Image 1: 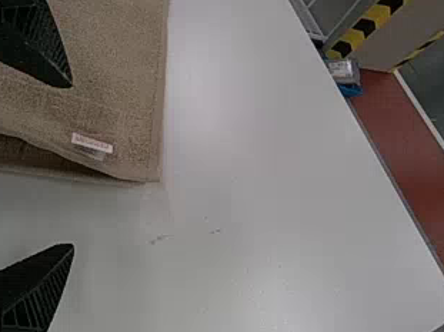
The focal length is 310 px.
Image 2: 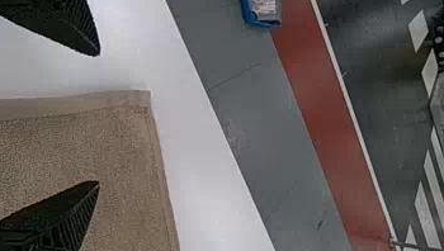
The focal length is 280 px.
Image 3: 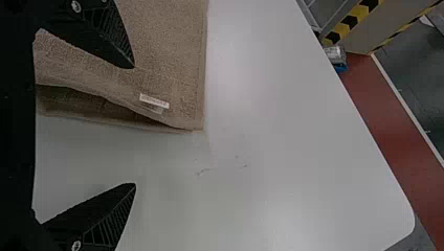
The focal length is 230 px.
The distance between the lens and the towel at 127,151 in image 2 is 26 centimetres.
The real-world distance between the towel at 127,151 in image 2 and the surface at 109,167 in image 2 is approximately 2 centimetres.
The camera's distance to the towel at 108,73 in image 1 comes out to 27 centimetres.
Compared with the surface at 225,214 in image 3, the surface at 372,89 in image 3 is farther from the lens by 204 centimetres.
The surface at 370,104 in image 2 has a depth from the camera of 311 centimetres.
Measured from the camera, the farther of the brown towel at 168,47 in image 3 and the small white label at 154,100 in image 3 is the brown towel.
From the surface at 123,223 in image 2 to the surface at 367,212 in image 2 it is 282 centimetres.
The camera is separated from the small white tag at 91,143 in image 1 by 23 centimetres.
